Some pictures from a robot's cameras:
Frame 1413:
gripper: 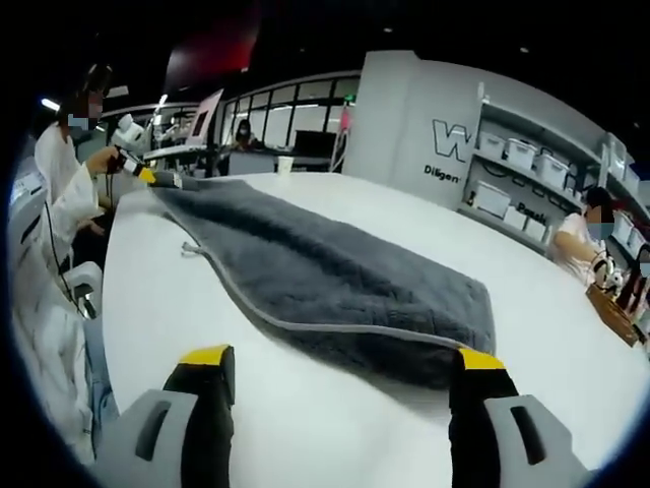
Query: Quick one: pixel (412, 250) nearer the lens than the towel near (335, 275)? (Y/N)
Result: N
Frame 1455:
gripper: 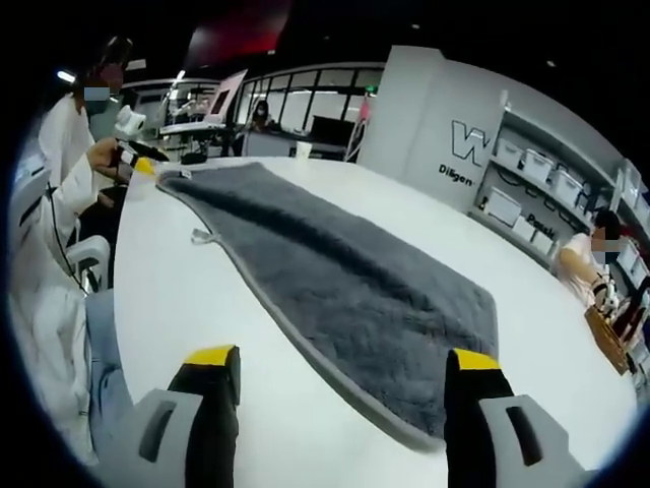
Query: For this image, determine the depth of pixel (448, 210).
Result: around 85.3 cm
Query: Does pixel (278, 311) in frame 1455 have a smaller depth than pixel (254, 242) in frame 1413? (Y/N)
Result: Y
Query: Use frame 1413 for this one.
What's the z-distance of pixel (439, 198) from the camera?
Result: around 246.2 cm
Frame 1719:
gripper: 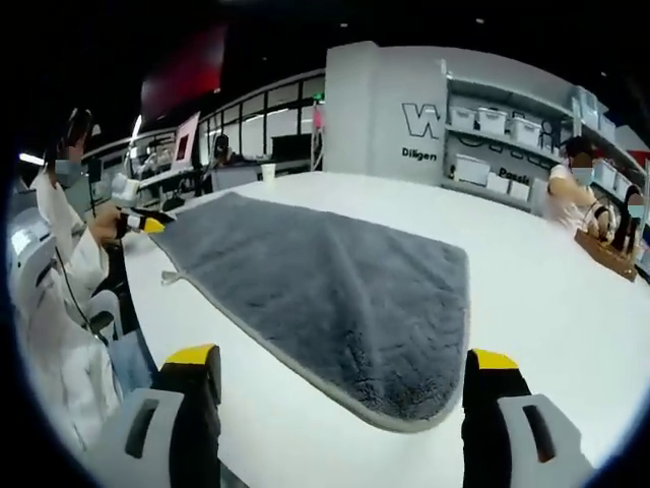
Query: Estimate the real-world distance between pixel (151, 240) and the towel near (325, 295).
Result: around 46.1 cm
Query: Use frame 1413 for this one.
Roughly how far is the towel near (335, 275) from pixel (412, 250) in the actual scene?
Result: around 20.3 cm
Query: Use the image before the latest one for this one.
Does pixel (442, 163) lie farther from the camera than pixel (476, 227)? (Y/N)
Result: Y
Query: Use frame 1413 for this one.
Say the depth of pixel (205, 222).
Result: around 34.9 cm
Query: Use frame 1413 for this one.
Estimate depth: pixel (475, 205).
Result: around 188.1 cm
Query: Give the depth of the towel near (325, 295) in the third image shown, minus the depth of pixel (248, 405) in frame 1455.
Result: 11.8 cm
